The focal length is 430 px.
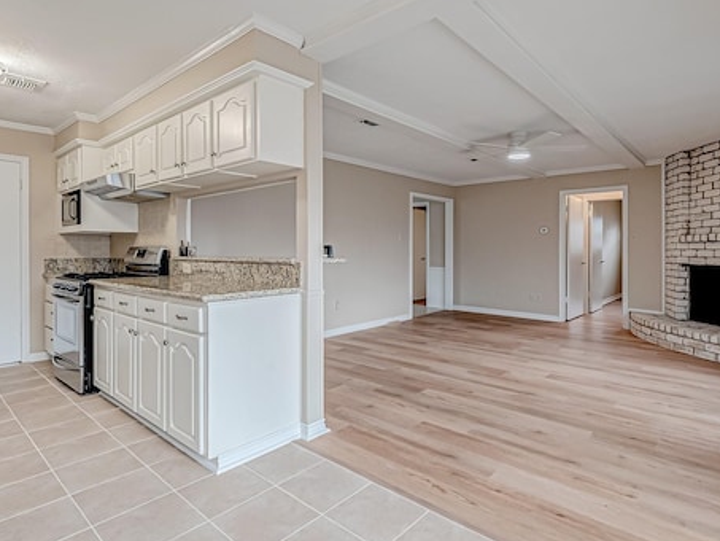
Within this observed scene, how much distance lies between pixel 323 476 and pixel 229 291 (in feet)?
3.60

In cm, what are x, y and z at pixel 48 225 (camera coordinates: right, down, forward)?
(-327, -49, 465)

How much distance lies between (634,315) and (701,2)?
4.58 m

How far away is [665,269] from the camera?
5.64 meters

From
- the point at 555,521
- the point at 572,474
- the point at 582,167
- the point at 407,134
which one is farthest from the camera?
the point at 582,167

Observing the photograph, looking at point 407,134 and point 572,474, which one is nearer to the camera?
point 572,474

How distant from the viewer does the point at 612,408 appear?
124 inches

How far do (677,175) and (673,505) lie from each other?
4.77m

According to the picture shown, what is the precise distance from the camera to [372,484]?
2.21 meters

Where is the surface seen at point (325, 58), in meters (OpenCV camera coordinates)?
(-0.21, -1.32, 2.60)

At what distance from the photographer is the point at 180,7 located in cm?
225

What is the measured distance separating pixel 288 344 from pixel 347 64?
6.17 feet

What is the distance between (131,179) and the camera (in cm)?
362

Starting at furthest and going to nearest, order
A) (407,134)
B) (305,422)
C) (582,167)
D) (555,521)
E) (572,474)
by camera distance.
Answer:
(582,167)
(407,134)
(305,422)
(572,474)
(555,521)

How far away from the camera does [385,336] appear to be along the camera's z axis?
223 inches

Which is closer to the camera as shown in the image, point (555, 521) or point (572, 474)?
point (555, 521)

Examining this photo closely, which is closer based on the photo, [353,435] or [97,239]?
[353,435]

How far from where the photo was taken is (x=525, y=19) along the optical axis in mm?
2203

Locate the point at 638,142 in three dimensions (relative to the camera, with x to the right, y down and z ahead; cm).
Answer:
(318, -147, 468)

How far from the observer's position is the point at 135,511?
80.4 inches

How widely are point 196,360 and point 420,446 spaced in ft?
4.56

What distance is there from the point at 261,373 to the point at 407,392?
1.48m

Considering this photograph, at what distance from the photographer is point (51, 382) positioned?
391 centimetres
